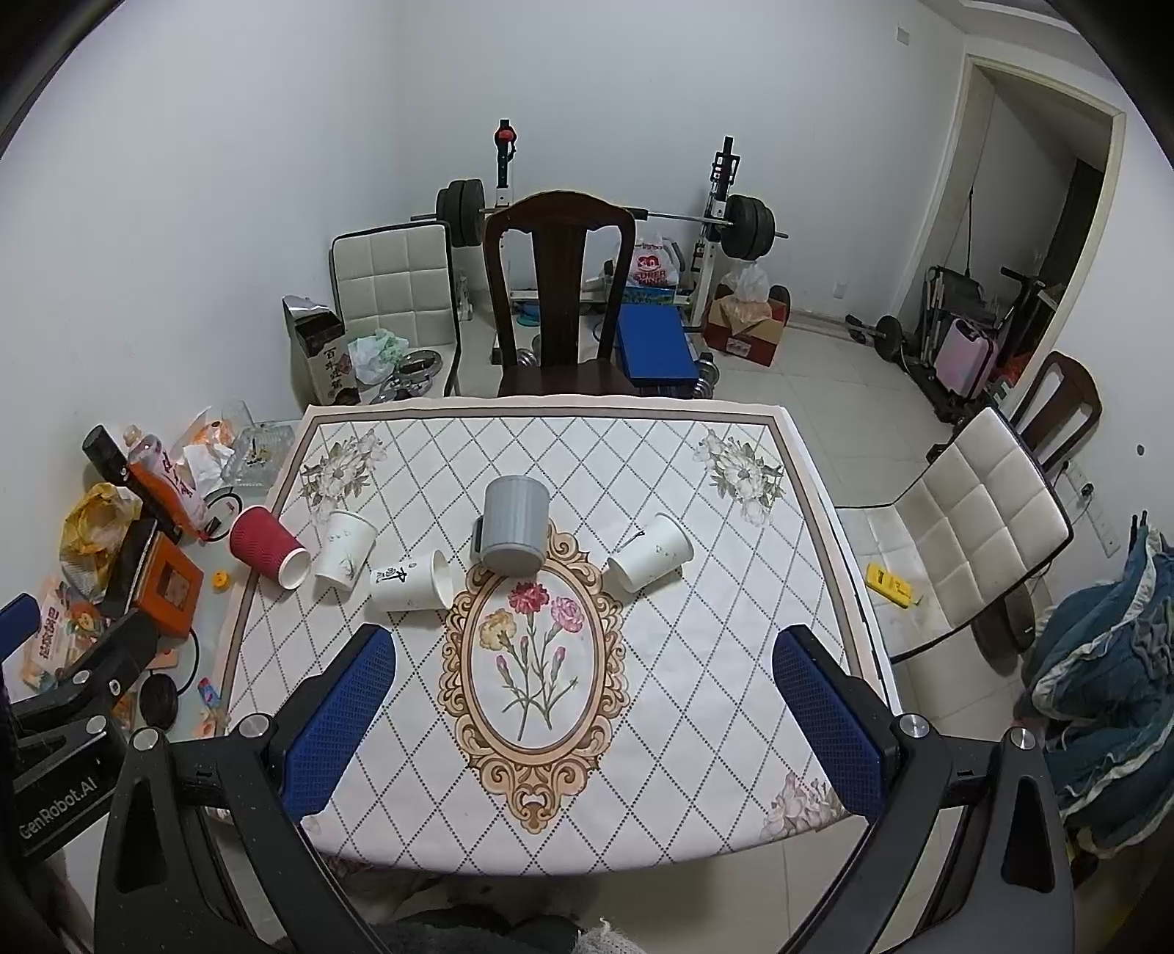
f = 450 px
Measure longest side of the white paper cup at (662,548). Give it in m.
0.103 metres.

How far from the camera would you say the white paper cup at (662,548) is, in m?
0.539 metres.

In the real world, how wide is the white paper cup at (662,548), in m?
0.057 metres.

